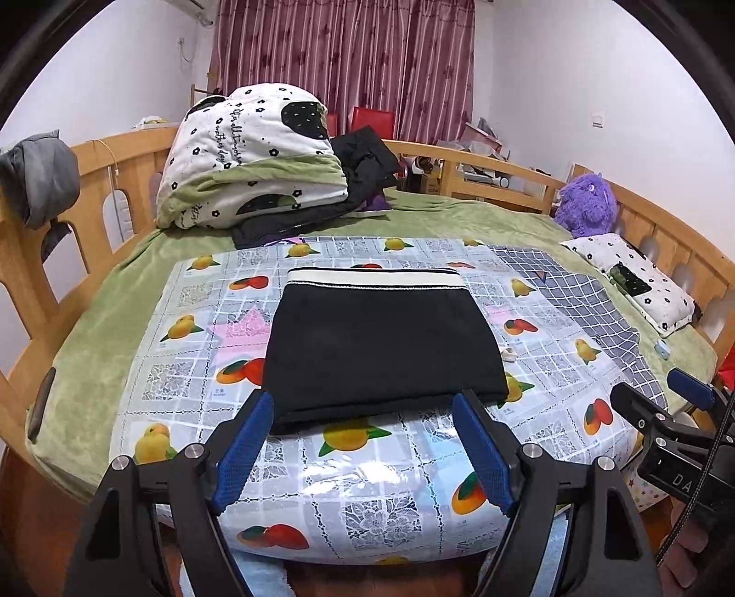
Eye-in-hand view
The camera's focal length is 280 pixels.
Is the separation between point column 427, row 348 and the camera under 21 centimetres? No.
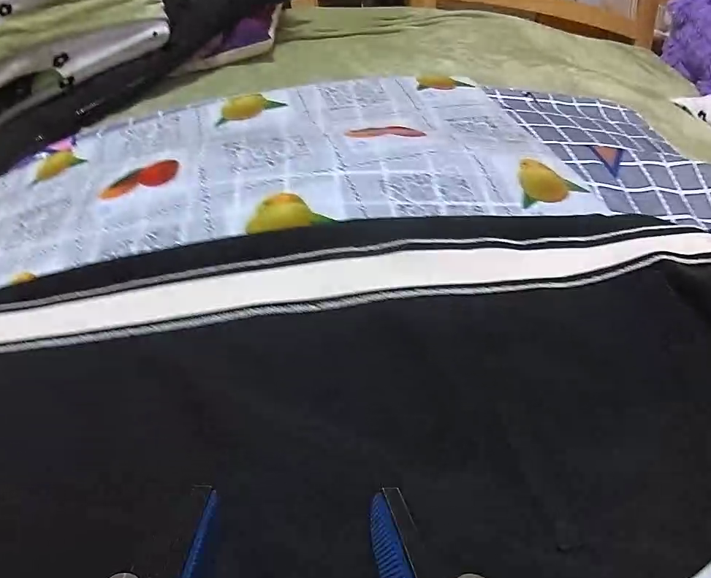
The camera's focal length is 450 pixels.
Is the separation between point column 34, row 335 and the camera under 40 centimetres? Yes.
